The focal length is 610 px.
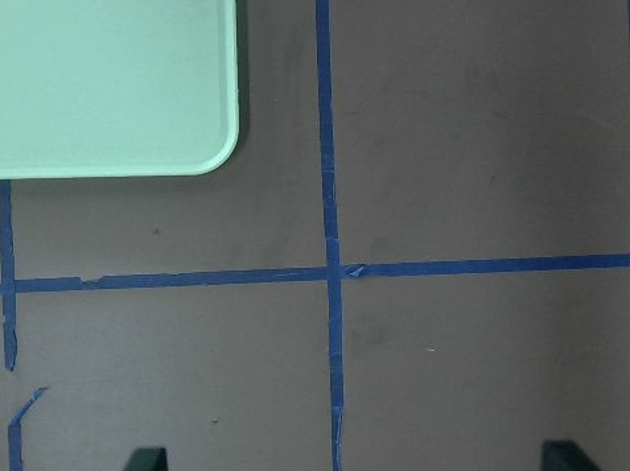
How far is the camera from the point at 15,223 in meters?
0.459

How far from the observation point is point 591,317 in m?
0.478

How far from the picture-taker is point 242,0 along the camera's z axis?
460 millimetres

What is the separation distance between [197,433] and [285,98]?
26.5 cm

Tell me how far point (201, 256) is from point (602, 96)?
1.083 feet

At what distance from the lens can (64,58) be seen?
45.3 centimetres

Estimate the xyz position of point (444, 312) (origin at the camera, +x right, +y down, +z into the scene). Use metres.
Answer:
(0.100, 0.059, 0.474)

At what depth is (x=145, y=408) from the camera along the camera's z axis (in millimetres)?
467

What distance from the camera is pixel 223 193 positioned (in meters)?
0.464

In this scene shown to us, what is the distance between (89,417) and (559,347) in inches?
14.42

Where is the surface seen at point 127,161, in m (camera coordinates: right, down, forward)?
(-0.141, -0.056, 0.459)

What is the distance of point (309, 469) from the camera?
0.474m

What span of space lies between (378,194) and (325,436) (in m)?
0.191

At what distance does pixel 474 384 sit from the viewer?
1.563 ft

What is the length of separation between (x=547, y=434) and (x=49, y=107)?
0.456 meters

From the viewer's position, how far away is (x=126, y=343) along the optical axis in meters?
0.465

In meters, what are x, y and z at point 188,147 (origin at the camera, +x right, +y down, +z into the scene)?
(-0.095, -0.067, 0.460)

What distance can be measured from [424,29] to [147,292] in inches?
11.41
